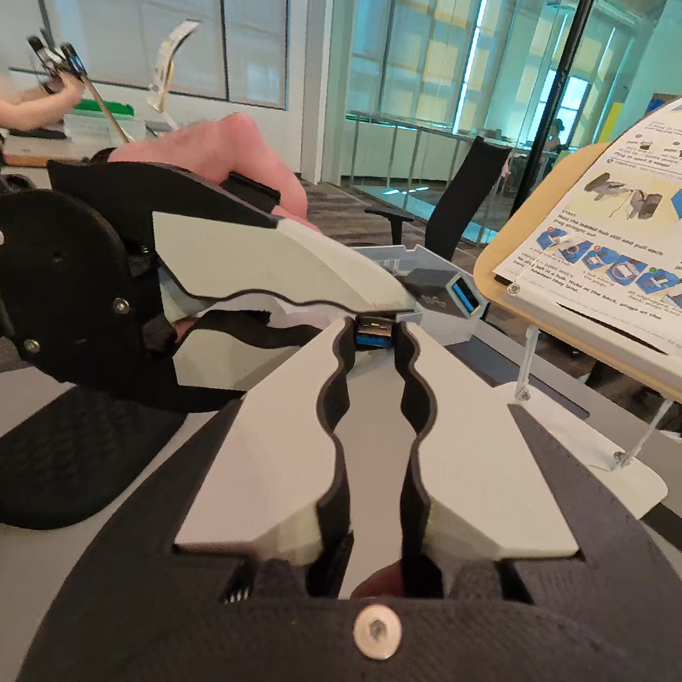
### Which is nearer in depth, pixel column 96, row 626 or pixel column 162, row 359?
Pixel column 96, row 626

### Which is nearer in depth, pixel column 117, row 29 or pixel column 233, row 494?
Pixel column 233, row 494

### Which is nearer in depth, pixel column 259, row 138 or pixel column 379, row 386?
Pixel column 259, row 138

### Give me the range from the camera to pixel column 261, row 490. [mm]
About 73mm

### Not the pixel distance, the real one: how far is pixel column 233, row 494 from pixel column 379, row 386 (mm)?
About 466mm

